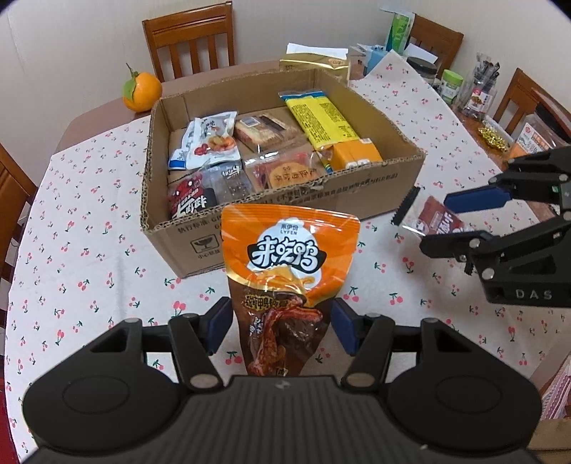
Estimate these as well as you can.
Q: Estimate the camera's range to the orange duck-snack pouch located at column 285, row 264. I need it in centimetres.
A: roughly 14.6 centimetres
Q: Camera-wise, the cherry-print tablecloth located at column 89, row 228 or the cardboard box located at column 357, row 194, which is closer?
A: the cardboard box
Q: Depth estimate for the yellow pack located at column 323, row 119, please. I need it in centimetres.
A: roughly 31.6 centimetres
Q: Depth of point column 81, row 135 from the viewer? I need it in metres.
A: roughly 0.400 metres
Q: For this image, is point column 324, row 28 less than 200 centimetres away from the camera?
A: yep
